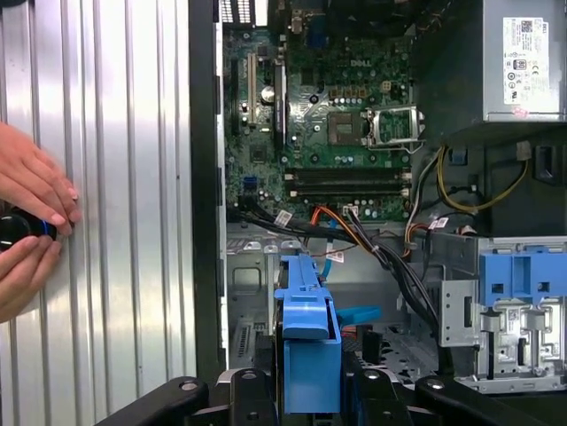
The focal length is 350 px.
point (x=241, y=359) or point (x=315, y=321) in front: point (x=315, y=321)
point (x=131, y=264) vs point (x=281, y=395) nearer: point (x=281, y=395)
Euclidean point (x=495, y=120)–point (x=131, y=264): 44.3 cm
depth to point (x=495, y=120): 31.7 cm
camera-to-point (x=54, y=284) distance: 45.6 cm
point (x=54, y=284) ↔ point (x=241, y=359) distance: 28.3 cm
